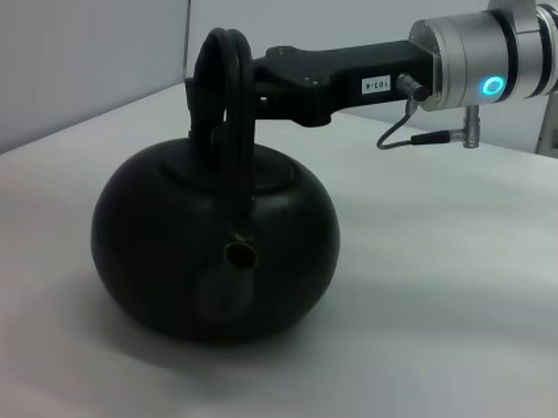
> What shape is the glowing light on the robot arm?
It is shaped like a ring.
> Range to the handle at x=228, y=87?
0.374 meters.
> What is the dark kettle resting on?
A white surface
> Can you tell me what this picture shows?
A robot arm with a black gripper is at the handle of a round black kettle on a white surface, with pale walls behind.
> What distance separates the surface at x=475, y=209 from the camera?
0.644 meters.
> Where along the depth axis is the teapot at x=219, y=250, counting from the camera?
0.378 meters.
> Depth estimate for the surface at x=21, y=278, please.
0.467 meters.
